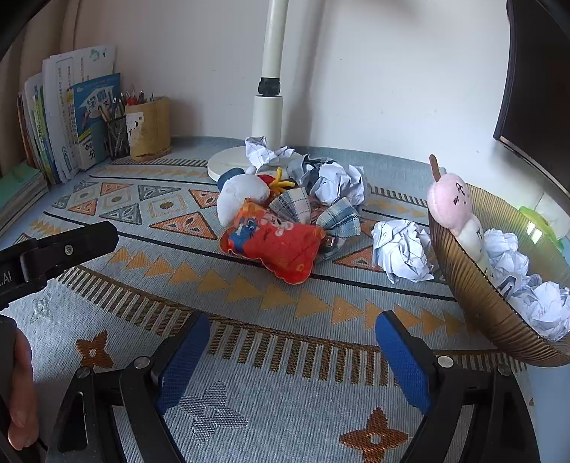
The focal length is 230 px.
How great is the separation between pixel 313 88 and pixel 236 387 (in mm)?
421

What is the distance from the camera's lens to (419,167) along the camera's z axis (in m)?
0.368

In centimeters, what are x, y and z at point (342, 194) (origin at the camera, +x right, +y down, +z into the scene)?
(5.7, -3.7, 22.2)

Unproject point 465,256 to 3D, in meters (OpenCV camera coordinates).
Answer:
(0.120, 0.014, 0.120)

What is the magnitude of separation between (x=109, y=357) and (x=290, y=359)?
0.128m

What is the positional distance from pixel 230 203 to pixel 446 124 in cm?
39.7

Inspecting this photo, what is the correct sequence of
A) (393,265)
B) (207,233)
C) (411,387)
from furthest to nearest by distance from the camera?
(207,233), (393,265), (411,387)

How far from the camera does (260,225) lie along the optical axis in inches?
7.48

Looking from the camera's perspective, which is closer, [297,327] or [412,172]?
[297,327]

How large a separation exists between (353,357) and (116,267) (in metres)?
0.214

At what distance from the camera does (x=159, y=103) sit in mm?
337

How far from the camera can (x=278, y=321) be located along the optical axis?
15.3cm

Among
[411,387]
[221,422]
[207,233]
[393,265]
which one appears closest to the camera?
[411,387]

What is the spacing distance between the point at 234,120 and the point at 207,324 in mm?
407

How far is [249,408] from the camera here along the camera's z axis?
0.103 m

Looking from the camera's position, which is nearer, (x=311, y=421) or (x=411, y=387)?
(x=411, y=387)

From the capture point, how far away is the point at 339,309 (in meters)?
0.164

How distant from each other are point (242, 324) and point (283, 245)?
2.67 inches

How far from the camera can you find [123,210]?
246mm

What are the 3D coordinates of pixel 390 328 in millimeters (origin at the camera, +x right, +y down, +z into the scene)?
(47, 43, 89)

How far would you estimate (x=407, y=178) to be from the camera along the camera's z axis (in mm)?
363

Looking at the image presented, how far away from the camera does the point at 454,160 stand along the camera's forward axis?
34.6cm
